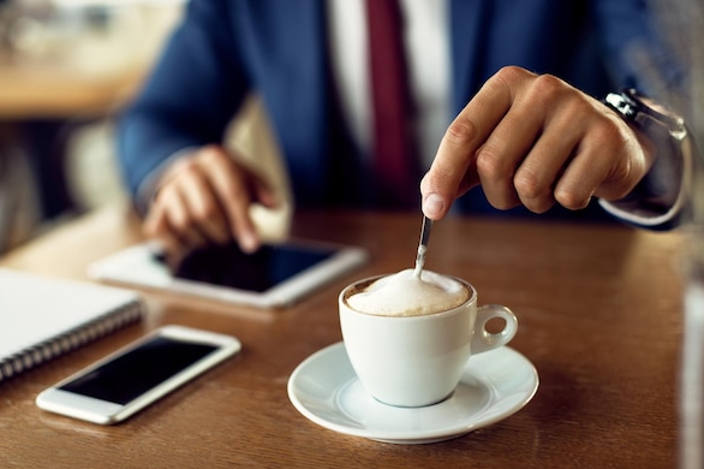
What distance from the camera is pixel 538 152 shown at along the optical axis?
2.16ft

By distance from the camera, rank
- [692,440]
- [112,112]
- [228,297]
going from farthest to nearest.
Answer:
1. [112,112]
2. [228,297]
3. [692,440]

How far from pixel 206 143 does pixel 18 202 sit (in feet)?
6.54

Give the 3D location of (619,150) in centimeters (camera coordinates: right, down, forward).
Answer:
(22, -7, 69)

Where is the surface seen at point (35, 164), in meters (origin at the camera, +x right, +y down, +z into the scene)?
(-1.19, -0.26, 3.12)

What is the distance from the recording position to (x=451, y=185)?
2.09ft

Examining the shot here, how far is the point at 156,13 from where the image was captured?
394 cm

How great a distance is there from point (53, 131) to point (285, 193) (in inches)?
64.5

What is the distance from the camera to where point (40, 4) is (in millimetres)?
4176

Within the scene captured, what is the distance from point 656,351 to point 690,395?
1.31ft

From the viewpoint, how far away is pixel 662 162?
0.79m

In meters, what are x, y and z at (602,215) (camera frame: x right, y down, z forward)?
(0.45, -0.03, 1.50)

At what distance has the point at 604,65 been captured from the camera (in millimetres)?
1454

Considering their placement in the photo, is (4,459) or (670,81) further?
(4,459)

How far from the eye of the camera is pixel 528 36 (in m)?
1.34

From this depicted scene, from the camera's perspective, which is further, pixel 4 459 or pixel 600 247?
pixel 600 247

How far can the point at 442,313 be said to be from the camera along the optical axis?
1.91ft

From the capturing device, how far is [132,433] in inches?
24.2

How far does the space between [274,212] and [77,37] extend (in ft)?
9.35

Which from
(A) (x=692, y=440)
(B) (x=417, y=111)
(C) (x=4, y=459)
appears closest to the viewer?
(A) (x=692, y=440)

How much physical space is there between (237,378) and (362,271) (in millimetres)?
307

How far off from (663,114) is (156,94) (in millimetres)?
968

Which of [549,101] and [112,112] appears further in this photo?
[112,112]
